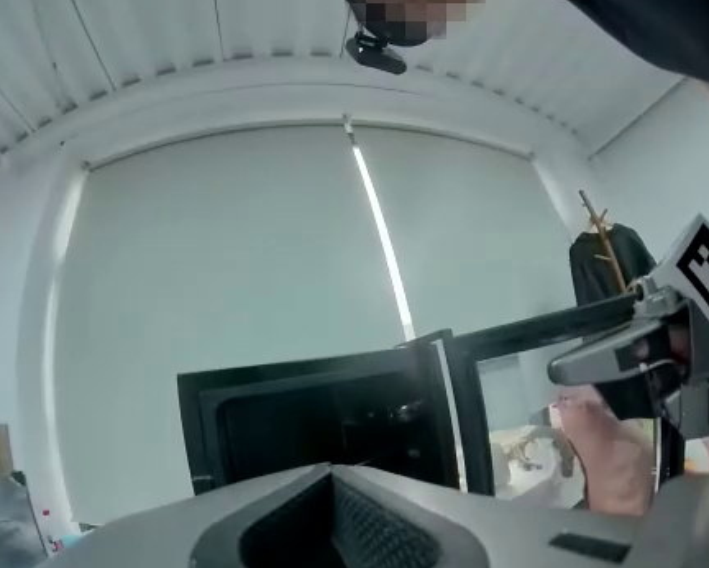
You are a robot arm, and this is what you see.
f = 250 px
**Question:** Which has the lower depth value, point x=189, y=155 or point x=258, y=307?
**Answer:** point x=258, y=307

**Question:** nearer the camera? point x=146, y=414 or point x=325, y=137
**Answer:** point x=146, y=414

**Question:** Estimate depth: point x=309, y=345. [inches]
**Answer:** approx. 42.1 inches

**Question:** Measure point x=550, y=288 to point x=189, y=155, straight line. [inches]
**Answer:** approx. 102.1 inches

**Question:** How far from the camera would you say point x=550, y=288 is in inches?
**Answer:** approx. 62.7 inches

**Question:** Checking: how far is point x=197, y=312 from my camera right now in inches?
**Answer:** approx. 40.0 inches

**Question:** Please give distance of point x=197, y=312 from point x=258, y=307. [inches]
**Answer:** approx. 11.5 inches

